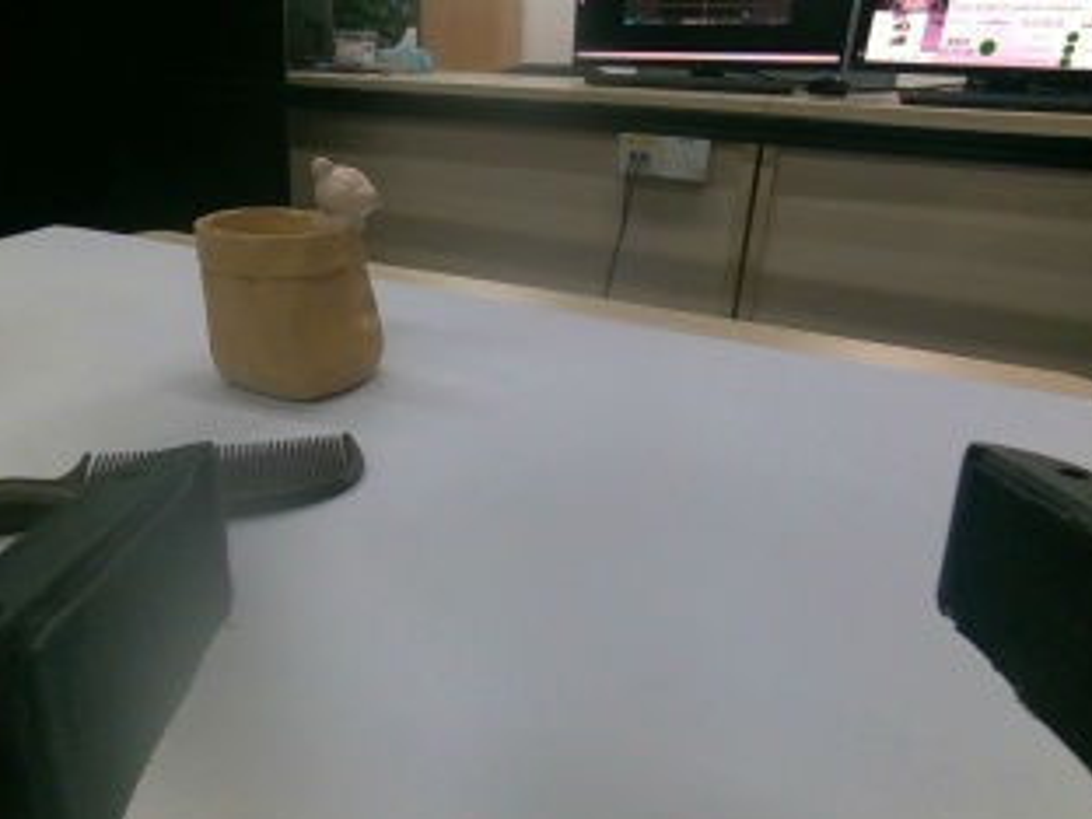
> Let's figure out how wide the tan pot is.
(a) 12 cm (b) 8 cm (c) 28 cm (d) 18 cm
(b) 8 cm
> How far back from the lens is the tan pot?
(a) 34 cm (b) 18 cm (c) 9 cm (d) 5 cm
(a) 34 cm
